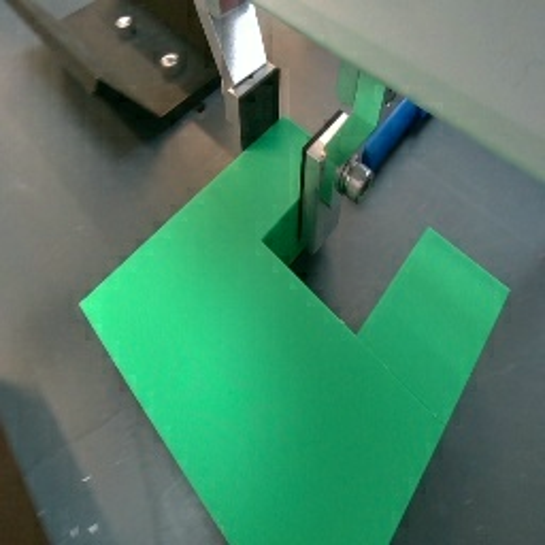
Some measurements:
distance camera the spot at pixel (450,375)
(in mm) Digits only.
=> 98
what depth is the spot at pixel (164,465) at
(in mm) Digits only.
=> 117
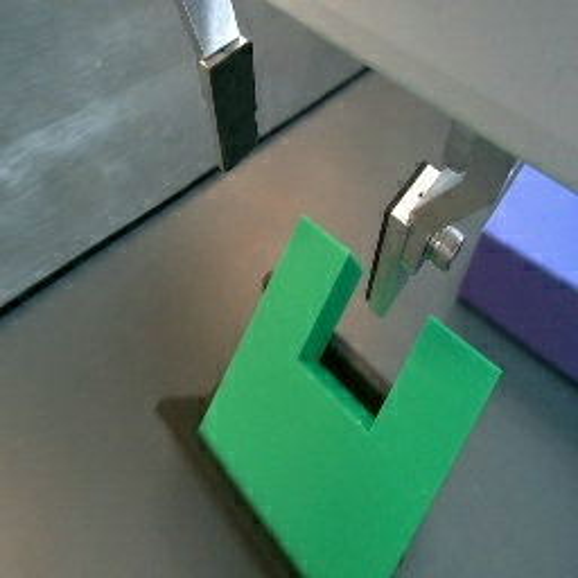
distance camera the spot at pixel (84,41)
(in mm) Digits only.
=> 301
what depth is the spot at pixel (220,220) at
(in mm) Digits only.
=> 321
